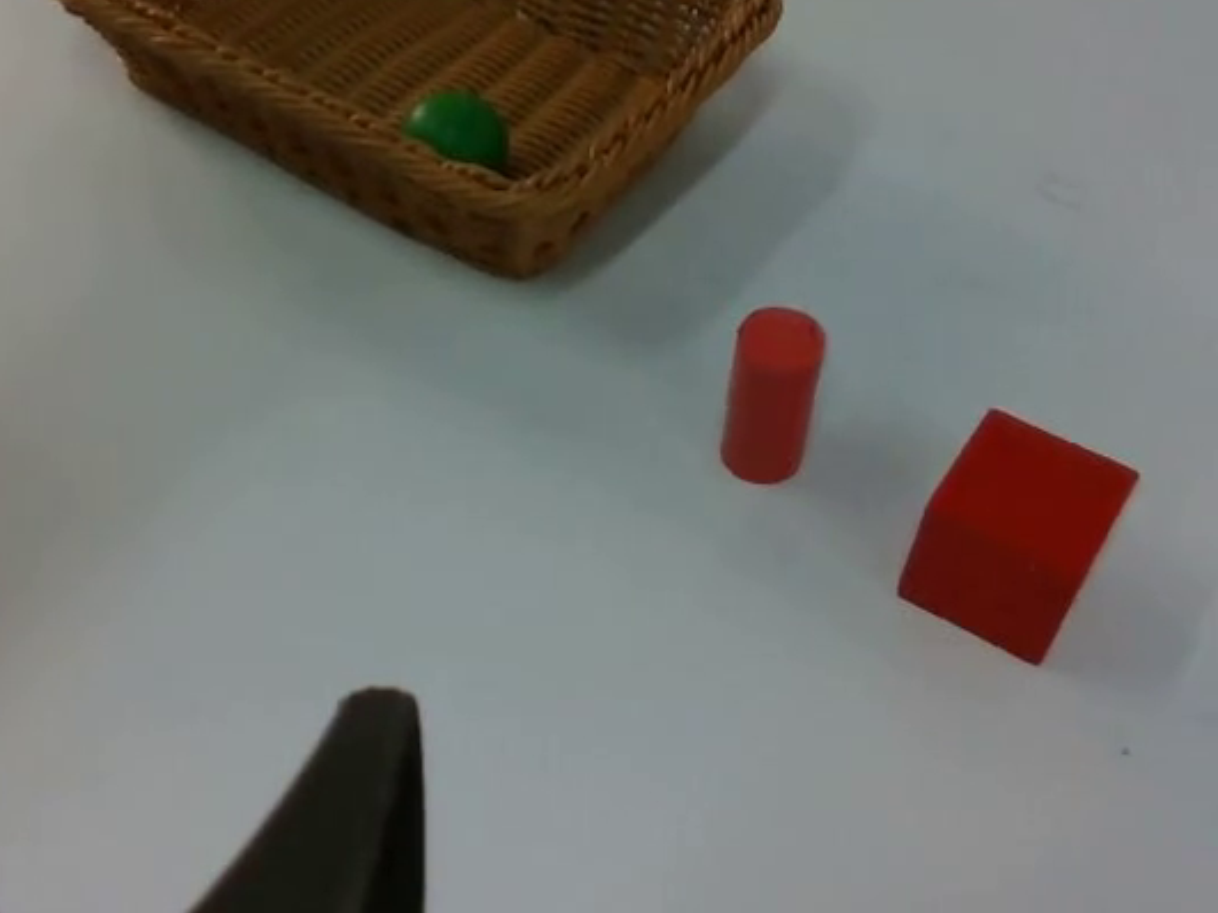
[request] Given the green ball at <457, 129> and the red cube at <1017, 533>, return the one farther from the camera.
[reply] The green ball is more distant.
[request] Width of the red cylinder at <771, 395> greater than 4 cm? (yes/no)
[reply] No.
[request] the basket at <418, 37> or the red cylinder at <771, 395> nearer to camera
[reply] That's the red cylinder.
